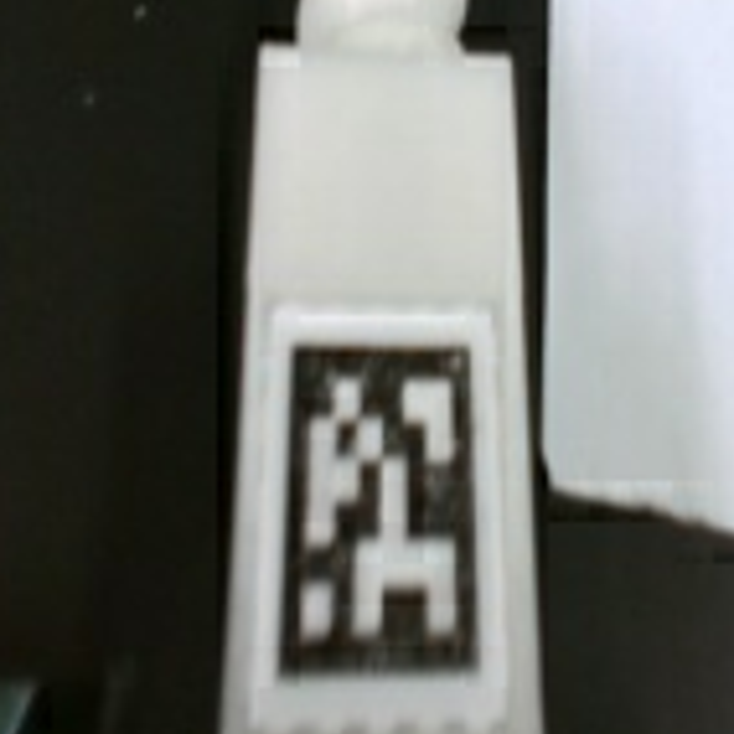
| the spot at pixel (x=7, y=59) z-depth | 0.134 m |
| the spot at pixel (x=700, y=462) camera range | 0.118 m |
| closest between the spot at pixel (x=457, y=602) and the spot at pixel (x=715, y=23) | the spot at pixel (x=457, y=602) |
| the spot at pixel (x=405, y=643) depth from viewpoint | 0.080 m |
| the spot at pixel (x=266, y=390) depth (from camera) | 0.088 m |
